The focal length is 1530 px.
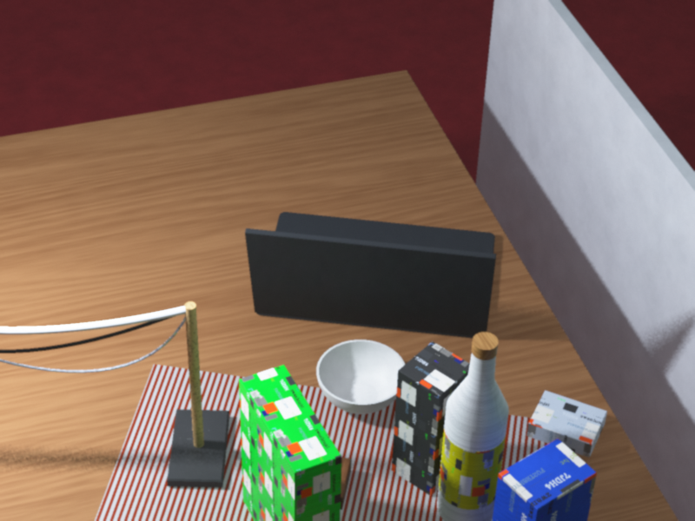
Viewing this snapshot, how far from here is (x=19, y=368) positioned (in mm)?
2157

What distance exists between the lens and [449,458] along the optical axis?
1.891 metres

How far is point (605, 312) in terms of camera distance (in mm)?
2493

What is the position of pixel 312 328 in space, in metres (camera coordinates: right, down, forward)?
(-0.051, 0.099, 2.231)

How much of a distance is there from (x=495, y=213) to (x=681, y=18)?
5.825 ft

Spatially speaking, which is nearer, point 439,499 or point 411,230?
point 439,499

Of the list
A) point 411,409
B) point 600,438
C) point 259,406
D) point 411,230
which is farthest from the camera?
point 411,230

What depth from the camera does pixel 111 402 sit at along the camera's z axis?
211.3 cm

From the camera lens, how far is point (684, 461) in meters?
2.311

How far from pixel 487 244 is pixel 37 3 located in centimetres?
243.0

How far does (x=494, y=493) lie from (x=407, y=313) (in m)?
0.349

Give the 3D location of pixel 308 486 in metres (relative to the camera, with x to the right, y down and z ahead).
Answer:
(-0.044, 0.259, 1.754)

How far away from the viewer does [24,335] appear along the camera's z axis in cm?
220.7

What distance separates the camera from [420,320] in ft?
7.220

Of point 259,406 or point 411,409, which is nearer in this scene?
point 259,406

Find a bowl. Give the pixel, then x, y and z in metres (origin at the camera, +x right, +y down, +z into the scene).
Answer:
(360, 375), at (0.018, 0.161, 2.150)

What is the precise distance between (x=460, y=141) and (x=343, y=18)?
2.126 feet

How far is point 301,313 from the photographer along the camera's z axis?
222.7 centimetres
